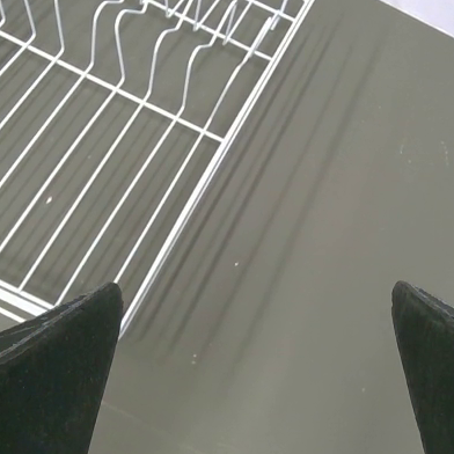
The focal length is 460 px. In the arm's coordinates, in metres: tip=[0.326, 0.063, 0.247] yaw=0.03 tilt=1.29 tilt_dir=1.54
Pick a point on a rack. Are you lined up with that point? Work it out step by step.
Rack: at (57, 161)
Where the gripper would land if lowered straight down: (205, 372)
Gap right in the image ≈ -0.139 m
Gap up in the image ≈ 0.172 m
Image right, in the arm's axes = (cos(yaw), sin(yaw)) = (cos(0.03), sin(0.03)) = (1.000, 0.030)
Image up, in the arm's axes = (-sin(yaw), cos(yaw)) = (-0.030, 1.000)
Move = gap right × image right + gap up × image up = -0.139 × (1.000, 0.030) + 0.172 × (-0.030, 1.000) = (-0.144, 0.168) m
New position = tip + move = (0.326, 0.063) + (-0.144, 0.168) = (0.182, 0.231) m
Length of the move = √((-0.144)² + 0.168²) = 0.221 m
Lined up (within 0.02 m)? 0.221 ≥ 0.02, so no
